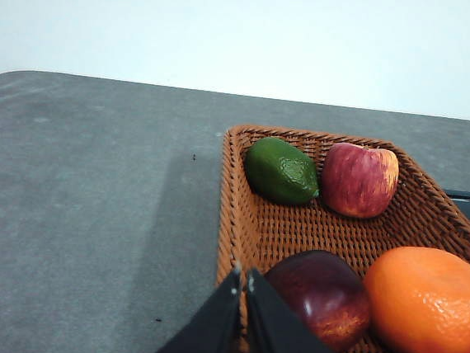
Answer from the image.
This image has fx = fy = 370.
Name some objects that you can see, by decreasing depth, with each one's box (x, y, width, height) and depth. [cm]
- green avocado: [244, 137, 74, 68], 35.4 cm
- red apple: [321, 143, 78, 75], 33.9 cm
- red apple: [265, 250, 105, 103], 20.7 cm

